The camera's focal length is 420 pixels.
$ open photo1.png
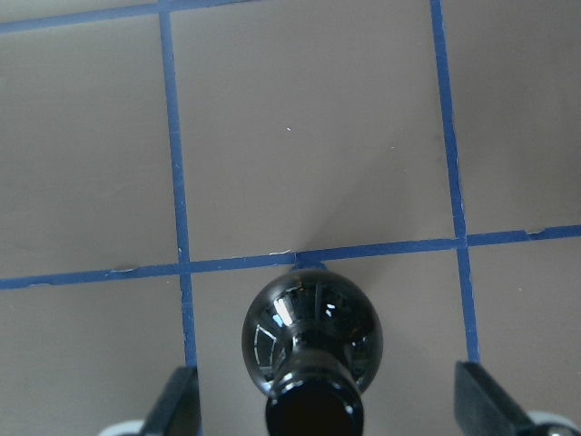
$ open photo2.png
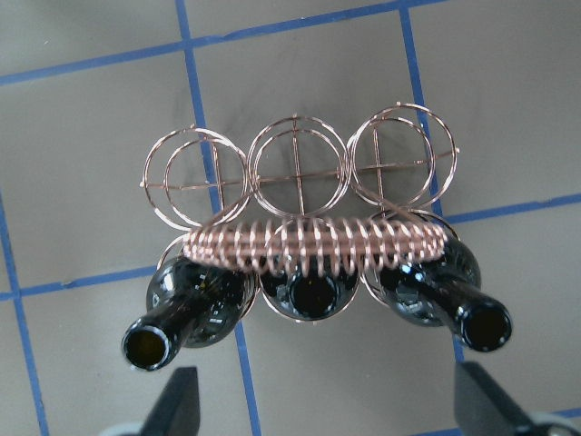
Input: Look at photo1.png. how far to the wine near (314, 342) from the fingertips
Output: approx 0.7 inches
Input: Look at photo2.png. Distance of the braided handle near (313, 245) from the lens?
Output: It's about 5.5 inches away.
